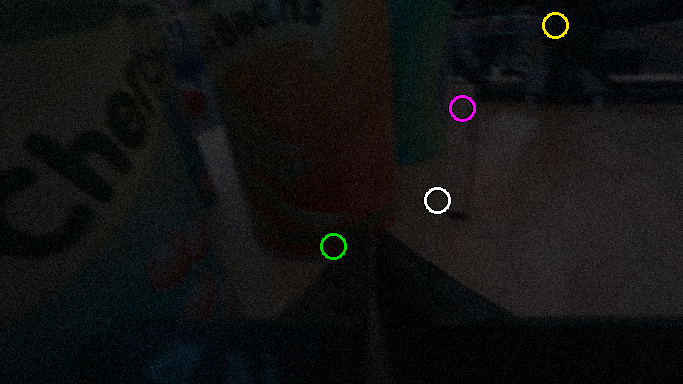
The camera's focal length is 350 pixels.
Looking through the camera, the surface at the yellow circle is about 591 millimeters away.
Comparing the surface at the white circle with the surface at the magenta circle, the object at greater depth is the surface at the magenta circle.
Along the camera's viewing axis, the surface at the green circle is 148 millimeters out.
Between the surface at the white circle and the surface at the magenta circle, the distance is 121 millimeters.
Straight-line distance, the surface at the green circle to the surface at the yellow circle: 659 millimeters.
